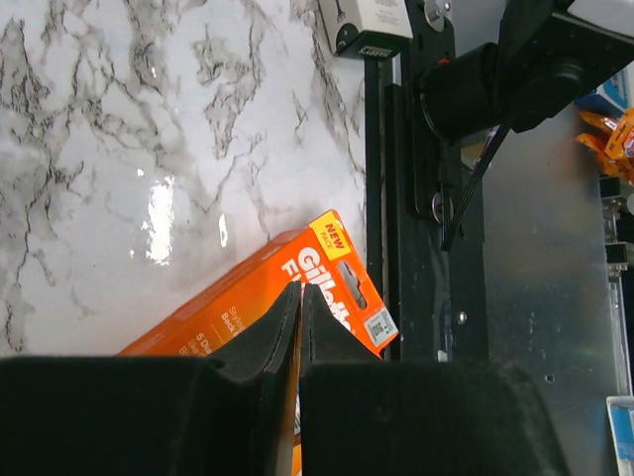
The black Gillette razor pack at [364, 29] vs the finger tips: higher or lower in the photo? higher
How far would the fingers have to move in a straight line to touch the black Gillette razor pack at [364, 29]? 7.5 inches
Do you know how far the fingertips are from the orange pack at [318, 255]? 2.8 inches
